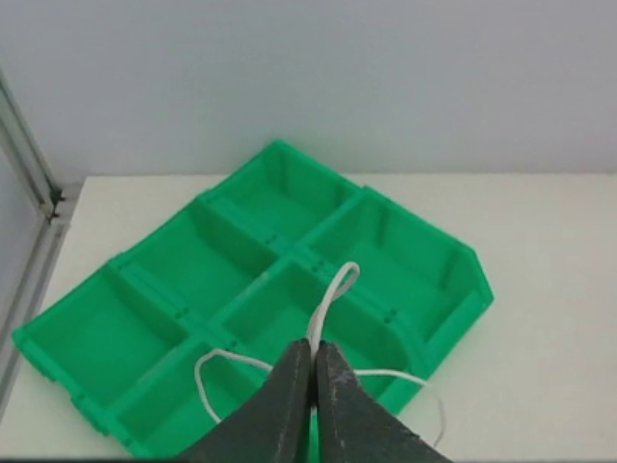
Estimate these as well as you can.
Input: Is the surface at 368,252 out past 100 centimetres from the camera?
Output: no
Input: Find the depth of the surface at 78,39. I need it in centimeters.
Output: 66.2 centimetres
Input: how far away is the surface at 435,137 from the camera in this shot
I need it in centimeters.
Output: 75.1 centimetres
Input: Tell me if the surface at 319,187 is nearer to the camera than 100 centimetres.
Output: yes
Input: From this vantage point, how far off is the surface at 605,295, in centimeters?
Output: 65.5 centimetres
Input: Am I right that the surface at 570,43 is closer to the camera than the surface at 334,155, or not?
Output: yes
Input: What's the 3D distance the surface at 78,39 to the surface at 570,43, in centimeters?
Output: 52.7 centimetres
